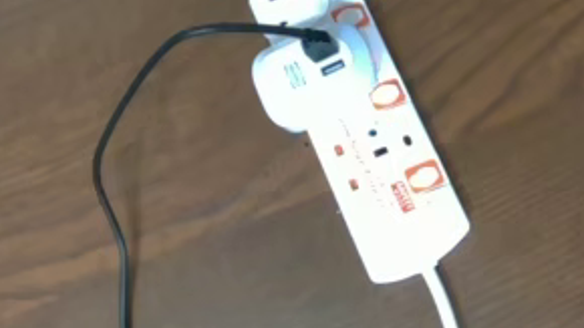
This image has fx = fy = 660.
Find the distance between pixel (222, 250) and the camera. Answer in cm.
Close to 42.8 cm.
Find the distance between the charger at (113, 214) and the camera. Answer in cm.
Close to 44.3 cm.
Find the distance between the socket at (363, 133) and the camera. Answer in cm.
Close to 39.4 cm.
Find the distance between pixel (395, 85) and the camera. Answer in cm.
Close to 39.7 cm.
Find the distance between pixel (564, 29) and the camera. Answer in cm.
Close to 40.9 cm.
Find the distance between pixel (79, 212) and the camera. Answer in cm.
Close to 44.7 cm.
